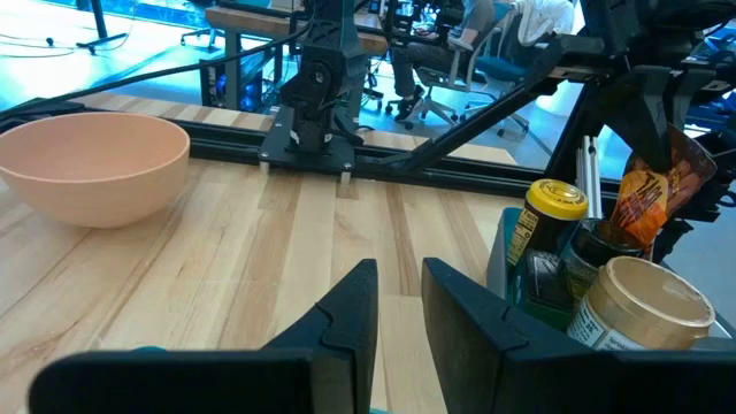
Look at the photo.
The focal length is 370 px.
- Which is the farther of the orange food packet and the bowl at column 93, row 166 from the gripper's fingertips?
- The bowl
- In terms of horizontal position, is the yellow-lidded jar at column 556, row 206 to the right of the gripper? Answer yes or no.
- Yes
